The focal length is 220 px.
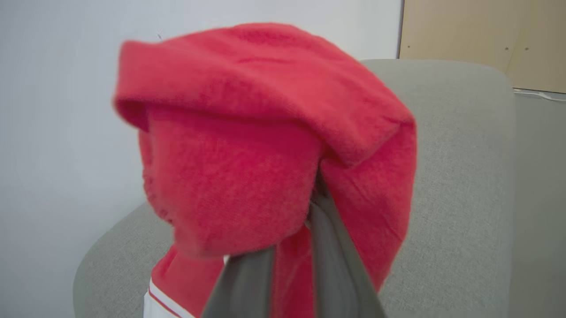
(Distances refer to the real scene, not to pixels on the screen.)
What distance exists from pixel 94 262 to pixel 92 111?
0.798 ft

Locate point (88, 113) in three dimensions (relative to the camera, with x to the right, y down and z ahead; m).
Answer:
(-0.325, -0.074, 0.358)

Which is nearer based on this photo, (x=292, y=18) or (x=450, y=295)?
(x=450, y=295)

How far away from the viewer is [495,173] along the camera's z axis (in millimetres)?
290

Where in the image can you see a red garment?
[265, 132]

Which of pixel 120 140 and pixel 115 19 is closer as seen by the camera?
pixel 115 19

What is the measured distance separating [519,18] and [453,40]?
27.4 centimetres

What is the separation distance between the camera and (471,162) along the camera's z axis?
30.3 cm

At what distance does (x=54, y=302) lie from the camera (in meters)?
0.425

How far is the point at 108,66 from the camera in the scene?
13.91 inches

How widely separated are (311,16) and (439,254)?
693mm

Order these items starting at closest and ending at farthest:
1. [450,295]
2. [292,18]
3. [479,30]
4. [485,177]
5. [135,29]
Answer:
[450,295] < [485,177] < [135,29] < [292,18] < [479,30]

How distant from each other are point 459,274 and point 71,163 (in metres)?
0.572

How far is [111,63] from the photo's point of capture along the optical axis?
35.5 cm

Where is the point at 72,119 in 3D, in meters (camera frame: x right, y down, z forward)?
(-0.341, -0.062, 0.345)

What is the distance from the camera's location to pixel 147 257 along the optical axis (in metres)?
0.303

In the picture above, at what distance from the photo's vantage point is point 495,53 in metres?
1.044

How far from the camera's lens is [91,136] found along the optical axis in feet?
1.229
